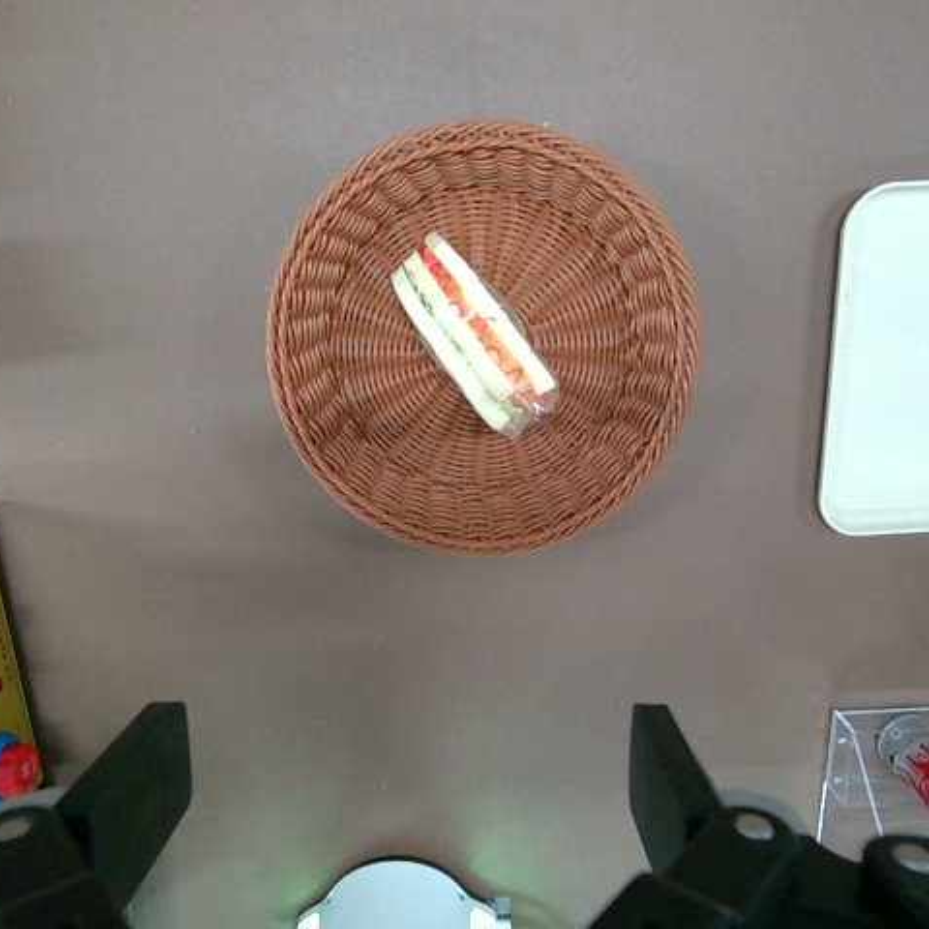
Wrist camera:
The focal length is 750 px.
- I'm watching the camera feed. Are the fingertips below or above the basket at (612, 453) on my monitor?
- In the shot, the fingertips are below the basket at (612, 453).
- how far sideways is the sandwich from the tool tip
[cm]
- Just about 1.5 cm to the right.
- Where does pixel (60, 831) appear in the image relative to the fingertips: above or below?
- In the image, pixel (60, 831) is below the fingertips.
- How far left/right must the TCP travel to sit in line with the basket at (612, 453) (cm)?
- Looks like 11.8 cm to the right.
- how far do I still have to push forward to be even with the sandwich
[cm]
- Roughly 32.1 cm.
